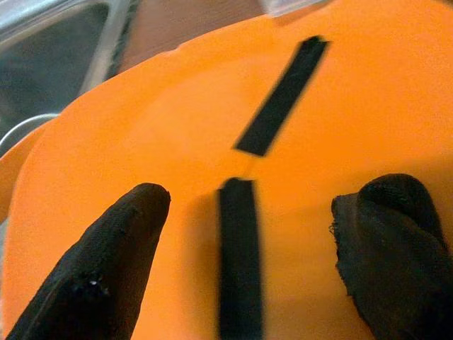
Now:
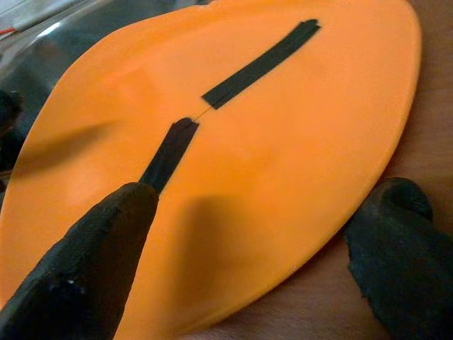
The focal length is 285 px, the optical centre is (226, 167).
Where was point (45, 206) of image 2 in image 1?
out of view
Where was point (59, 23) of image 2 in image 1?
out of view
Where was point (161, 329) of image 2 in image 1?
out of view
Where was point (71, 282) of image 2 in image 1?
on the gripper
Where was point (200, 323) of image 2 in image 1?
out of view
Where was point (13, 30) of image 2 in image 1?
out of view
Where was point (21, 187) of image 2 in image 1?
out of view
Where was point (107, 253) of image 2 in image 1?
on the gripper
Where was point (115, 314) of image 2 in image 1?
on the gripper
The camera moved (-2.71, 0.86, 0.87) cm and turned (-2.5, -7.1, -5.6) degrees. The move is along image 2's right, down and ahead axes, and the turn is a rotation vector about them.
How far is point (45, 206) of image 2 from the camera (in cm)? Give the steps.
Match in image 1: out of view, so can't triangulate
Depth by eye ≈ 15.7 cm
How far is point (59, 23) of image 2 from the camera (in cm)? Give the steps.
Match in image 1: out of view, so can't triangulate
Depth by eye ≈ 47.2 cm
